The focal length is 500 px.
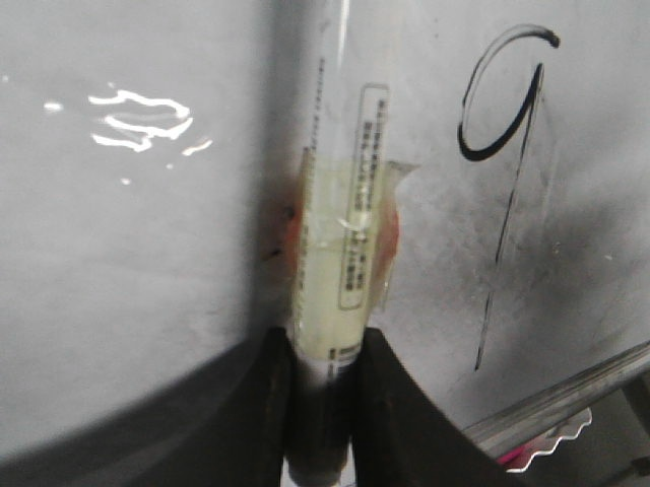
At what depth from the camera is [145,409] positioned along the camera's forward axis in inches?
4.40

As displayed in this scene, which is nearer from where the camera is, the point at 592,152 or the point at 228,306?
the point at 228,306

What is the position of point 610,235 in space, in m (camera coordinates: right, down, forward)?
(0.131, 0.006, 0.232)

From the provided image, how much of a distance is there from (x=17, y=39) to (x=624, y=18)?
19.6 centimetres

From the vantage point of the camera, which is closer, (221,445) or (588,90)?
(221,445)

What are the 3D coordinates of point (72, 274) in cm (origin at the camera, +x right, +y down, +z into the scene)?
(-4.7, 1.0, 9.4)

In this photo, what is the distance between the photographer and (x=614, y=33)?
184 millimetres

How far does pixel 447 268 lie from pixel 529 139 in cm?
5.3

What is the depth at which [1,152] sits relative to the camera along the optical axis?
0.271 feet

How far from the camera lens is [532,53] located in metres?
0.159

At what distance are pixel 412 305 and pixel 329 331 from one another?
64 millimetres

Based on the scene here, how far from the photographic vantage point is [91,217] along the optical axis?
94mm

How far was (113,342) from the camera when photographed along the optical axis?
103 millimetres

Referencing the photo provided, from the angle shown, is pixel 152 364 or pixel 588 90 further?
pixel 588 90

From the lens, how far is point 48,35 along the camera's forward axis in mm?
82

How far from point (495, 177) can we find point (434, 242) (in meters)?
0.032

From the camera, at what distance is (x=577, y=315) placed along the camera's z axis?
0.773 feet

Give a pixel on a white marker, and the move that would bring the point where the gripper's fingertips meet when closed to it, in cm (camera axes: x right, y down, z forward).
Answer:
[340,233], offset (0.3, -3.1, -1.9)
